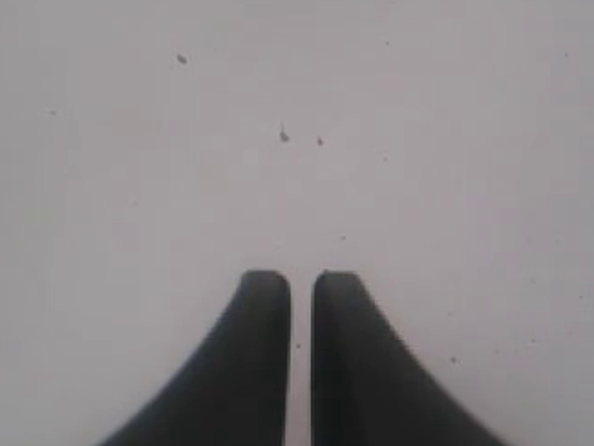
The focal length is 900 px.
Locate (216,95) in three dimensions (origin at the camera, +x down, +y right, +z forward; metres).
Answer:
(-0.077, -0.049, 0.542)

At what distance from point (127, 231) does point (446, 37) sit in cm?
22.7

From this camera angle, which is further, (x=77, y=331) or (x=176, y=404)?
(x=77, y=331)

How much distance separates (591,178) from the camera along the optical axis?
0.544 metres

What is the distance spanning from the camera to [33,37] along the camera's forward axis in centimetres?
54.0

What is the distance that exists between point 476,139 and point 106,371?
26.1 centimetres

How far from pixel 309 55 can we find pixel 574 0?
16.7cm

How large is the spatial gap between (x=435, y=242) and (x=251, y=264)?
331 millimetres

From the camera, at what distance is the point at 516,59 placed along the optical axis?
21.35 inches

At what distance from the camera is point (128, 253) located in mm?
543

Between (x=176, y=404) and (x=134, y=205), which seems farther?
(x=134, y=205)

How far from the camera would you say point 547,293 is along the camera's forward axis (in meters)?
0.548

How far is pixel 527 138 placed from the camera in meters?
0.543

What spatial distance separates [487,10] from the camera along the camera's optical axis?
21.36 inches

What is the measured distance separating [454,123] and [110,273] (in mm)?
225

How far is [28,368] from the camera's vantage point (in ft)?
1.797

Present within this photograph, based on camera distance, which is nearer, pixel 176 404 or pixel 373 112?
pixel 176 404

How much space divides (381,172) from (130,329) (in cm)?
17.6

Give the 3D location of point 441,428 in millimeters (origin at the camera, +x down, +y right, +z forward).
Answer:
(17, 12, 79)

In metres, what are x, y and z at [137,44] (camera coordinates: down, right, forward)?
(-0.108, -0.097, 0.541)

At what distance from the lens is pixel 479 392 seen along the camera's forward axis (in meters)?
0.547
